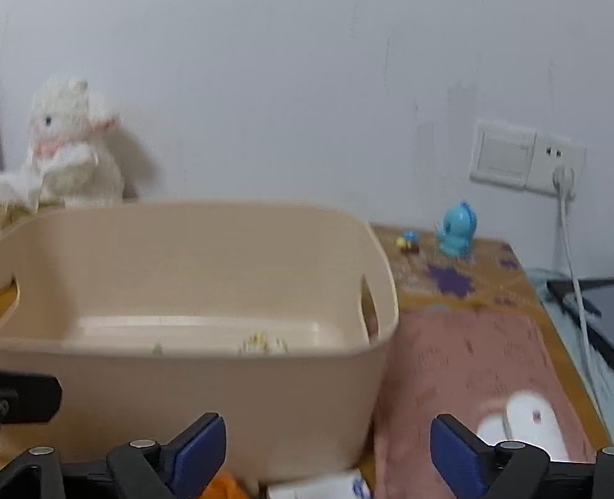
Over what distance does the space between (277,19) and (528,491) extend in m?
0.62

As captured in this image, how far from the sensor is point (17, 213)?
0.50m

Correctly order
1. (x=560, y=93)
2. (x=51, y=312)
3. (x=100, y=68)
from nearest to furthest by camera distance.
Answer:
(x=51, y=312) → (x=560, y=93) → (x=100, y=68)

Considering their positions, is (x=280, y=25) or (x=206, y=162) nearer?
(x=280, y=25)

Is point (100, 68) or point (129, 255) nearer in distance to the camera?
point (129, 255)

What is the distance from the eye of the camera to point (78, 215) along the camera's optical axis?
372 mm

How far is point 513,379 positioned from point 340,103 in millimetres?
455

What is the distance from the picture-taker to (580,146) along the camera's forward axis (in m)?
0.58

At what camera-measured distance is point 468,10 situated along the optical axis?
1.740ft

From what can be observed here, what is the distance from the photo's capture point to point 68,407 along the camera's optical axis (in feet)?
0.70

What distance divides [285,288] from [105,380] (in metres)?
0.22

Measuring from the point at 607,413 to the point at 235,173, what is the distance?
0.58m

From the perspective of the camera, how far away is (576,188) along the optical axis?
1.985ft

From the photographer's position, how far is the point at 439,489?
0.683 feet

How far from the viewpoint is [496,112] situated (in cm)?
58.4

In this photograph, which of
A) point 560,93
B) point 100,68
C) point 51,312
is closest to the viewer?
point 51,312

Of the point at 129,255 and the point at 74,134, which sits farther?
the point at 74,134

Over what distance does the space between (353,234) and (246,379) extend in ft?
0.60

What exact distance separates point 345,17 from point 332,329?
0.41 m

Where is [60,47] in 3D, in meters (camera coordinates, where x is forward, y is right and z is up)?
(0.604, -0.383, 0.327)

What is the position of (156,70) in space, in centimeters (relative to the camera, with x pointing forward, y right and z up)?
(61.2, -21.7, 26.3)

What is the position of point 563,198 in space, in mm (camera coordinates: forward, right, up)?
(585, 358, 83)

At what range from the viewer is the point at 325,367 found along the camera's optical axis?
0.680 feet
